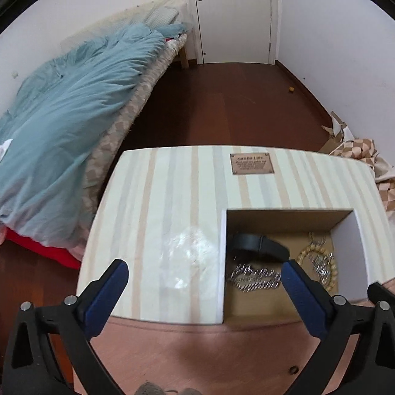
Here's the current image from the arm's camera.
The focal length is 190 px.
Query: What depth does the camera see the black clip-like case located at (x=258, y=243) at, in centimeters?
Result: Approximately 19.6 cm.
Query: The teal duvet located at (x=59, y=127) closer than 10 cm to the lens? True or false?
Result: false
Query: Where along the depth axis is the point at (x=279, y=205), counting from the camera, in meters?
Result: About 0.272 m from the camera.
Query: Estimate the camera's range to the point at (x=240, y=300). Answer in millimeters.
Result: I'd estimate 206 mm.
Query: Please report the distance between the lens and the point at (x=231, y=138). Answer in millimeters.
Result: It's roughly 1023 mm from the lens.
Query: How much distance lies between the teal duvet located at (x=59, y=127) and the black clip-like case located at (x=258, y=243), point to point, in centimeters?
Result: My estimate is 39.4 cm.
